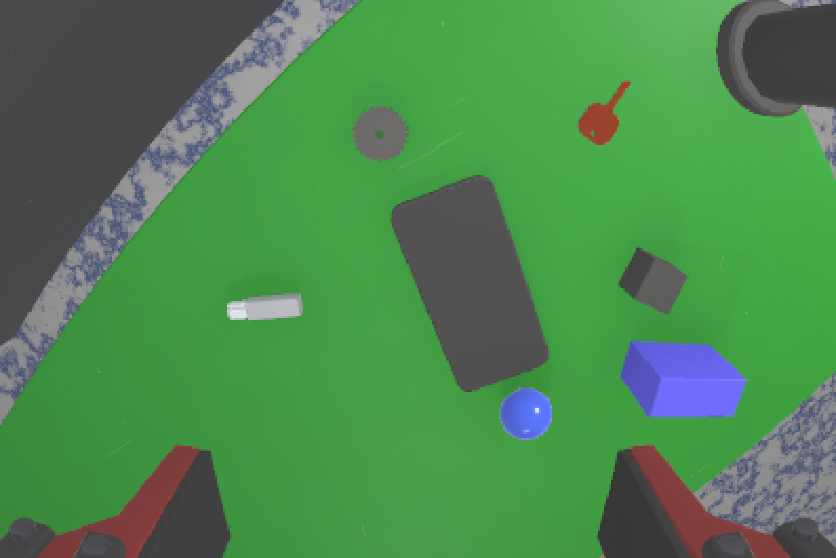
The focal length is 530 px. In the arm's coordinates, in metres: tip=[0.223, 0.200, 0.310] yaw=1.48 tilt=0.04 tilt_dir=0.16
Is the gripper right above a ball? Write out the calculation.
Ball: at (525, 413)
Spot straight below the gripper: (409, 214)
Error right in the picture ≈ 0.083 m
Error up in the picture ≈ -0.139 m
Picture right, in the arm's axes = (cos(yaw), sin(yaw)) = (cos(1.48), sin(1.48)) = (0.091, 0.996)
Picture up, in the arm's axes = (-sin(yaw), cos(yaw)) = (-0.996, 0.091)
Move = error right × picture right + error up × picture up = 0.083 × (0.091, 0.996) + (-0.139) × (-0.996, 0.091) = (0.146, 0.070) m
New position = tip + move = (0.223, 0.200) + (0.146, 0.070) = (0.369, 0.270) m
Distance to move = √(0.146² + 0.070²) = 0.162 m
Lined up (within 0.02 m)? 0.162 ≥ 0.02, so no
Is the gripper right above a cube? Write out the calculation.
Cube: at (651, 281)
Spot straight below the gripper: (409, 214)
Error right in the picture ≈ 0.167 m
Error up in the picture ≈ -0.040 m
Picture right, in the arm's axes = (cos(yaw), sin(yaw)) = (cos(1.48), sin(1.48)) = (0.091, 0.996)
Picture up, in the arm's axes = (-sin(yaw), cos(yaw)) = (-0.996, 0.091)
Move = error right × picture right + error up × picture up = 0.167 × (0.091, 0.996) + (-0.040) × (-0.996, 0.091) = (0.055, 0.163) m
New position = tip + move = (0.223, 0.200) + (0.055, 0.163) = (0.278, 0.363) m
Distance to move = √(0.055² + 0.163²) = 0.172 m
Lined up (within 0.02 m)? 0.172 ≥ 0.02, so no
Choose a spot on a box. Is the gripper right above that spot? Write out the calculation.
Box: at (681, 380)
Spot straight below the gripper: (409, 214)
Error right in the picture ≈ 0.189 m
Error up in the picture ≈ -0.102 m
Picture right, in the arm's axes = (cos(yaw), sin(yaw)) = (cos(1.48), sin(1.48)) = (0.091, 0.996)
Picture up, in the arm's axes = (-sin(yaw), cos(yaw)) = (-0.996, 0.091)
Move = error right × picture right + error up × picture up = 0.189 × (0.091, 0.996) + (-0.102) × (-0.996, 0.091) = (0.119, 0.179) m
New position = tip + move = (0.223, 0.200) + (0.119, 0.179) = (0.342, 0.379) m
Distance to move = √(0.119² + 0.179²) = 0.215 m
Lined up (within 0.02 m)? 0.215 ≥ 0.02, so no
